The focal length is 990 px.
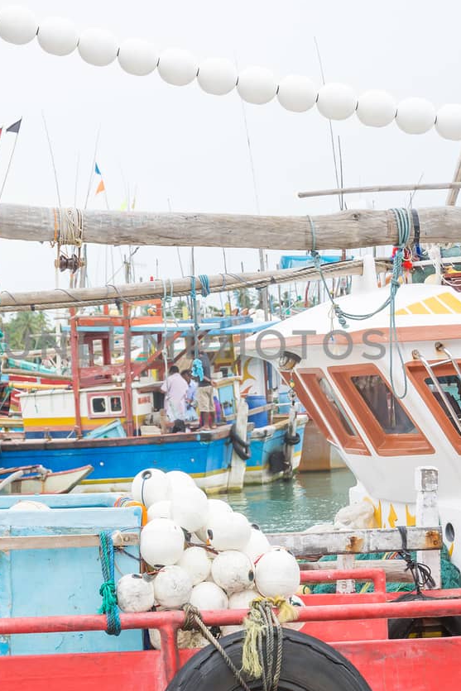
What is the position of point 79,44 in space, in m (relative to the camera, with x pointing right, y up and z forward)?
(-0.75, 1.50, 4.86)

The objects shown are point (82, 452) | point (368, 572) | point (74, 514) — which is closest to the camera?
point (74, 514)

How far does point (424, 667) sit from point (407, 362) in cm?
370

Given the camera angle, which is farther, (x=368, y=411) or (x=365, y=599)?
(x=368, y=411)

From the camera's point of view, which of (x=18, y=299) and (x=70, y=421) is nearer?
(x=18, y=299)

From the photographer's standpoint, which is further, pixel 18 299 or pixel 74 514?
pixel 18 299

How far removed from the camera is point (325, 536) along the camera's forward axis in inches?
274

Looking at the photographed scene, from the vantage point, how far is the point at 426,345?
26.2 feet

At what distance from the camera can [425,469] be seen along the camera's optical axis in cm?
798

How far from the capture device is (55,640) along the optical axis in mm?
4673

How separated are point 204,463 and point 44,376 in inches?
454

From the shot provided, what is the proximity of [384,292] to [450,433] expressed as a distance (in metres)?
1.31

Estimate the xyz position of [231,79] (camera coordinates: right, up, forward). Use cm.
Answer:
(0, 136, 504)

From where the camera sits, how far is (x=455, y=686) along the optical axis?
15.2 ft

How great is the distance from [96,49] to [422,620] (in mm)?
4031

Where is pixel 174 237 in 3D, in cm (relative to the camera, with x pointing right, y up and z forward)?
(-28, 54, 495)

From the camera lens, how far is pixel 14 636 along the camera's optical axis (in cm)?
468

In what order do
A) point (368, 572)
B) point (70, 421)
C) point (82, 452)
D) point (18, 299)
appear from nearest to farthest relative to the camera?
point (368, 572) → point (18, 299) → point (82, 452) → point (70, 421)

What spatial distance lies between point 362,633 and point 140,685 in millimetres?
1549

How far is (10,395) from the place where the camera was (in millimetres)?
30664

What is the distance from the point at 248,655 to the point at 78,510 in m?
1.22

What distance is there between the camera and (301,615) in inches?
168

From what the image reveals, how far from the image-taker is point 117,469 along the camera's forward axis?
1973 cm
